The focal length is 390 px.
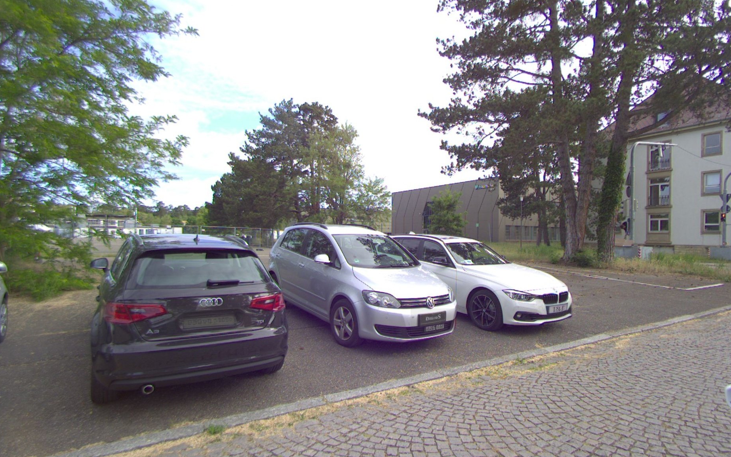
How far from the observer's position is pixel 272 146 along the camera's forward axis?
1899 inches

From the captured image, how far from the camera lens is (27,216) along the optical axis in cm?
1242

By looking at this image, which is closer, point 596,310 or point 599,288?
point 596,310

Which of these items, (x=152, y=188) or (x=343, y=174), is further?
(x=343, y=174)

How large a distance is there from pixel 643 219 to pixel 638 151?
6911 mm

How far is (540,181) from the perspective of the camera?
132 ft

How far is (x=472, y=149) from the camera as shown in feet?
53.7

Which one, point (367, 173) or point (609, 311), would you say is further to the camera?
point (367, 173)

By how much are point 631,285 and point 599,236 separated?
8.51 meters

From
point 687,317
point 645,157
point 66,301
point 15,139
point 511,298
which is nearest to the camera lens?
point 511,298

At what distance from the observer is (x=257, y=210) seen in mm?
44467

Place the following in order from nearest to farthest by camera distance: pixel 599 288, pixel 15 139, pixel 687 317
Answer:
pixel 15 139 < pixel 687 317 < pixel 599 288

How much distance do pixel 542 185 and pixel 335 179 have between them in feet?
83.9

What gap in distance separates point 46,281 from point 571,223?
1968 cm

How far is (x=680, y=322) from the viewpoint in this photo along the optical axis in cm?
721

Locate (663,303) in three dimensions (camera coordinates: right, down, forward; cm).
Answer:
(670, 162, 875)

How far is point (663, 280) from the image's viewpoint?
12.4 metres

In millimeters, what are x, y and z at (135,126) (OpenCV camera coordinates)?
(-4752, -2027, 8079)

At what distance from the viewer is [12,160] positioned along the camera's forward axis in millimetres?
10927

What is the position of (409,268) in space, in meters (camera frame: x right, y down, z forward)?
(0.65, 0.57, 5.82)

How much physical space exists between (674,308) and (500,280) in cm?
499

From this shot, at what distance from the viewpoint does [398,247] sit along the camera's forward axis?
651cm

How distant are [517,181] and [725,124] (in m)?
27.2
